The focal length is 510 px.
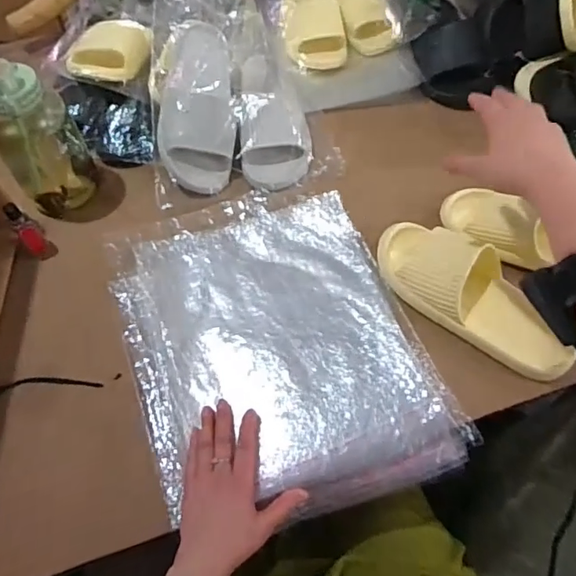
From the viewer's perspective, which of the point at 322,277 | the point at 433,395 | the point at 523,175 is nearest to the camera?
the point at 523,175

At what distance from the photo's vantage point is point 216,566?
491 mm

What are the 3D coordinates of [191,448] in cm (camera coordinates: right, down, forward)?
(-10.8, 17.8, 57.0)

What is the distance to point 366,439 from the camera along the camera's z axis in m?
0.578

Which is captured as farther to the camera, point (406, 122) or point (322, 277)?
point (406, 122)

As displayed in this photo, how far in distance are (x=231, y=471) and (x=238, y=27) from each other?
26.40 inches

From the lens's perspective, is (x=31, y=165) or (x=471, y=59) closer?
(x=31, y=165)

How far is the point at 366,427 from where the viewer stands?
1.912ft

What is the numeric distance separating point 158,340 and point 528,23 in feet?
2.445

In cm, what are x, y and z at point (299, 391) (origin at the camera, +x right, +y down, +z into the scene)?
(1.3, 12.2, 60.9)

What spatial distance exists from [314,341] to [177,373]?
172mm

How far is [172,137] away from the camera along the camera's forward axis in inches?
29.56

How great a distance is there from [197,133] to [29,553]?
22.23 inches

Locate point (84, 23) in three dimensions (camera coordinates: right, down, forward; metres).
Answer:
(-0.384, -0.498, 0.968)

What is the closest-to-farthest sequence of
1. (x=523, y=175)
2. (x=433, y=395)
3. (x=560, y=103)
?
(x=523, y=175) < (x=433, y=395) < (x=560, y=103)

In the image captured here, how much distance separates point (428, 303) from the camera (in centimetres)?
64.2

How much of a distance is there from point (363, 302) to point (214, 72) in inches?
15.92

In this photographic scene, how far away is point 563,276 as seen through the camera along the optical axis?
41.7cm

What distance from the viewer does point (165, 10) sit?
2.655ft

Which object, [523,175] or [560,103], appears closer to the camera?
[523,175]

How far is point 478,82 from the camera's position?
88.8 centimetres

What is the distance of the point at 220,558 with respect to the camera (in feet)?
1.630

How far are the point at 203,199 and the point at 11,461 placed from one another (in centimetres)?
42.1
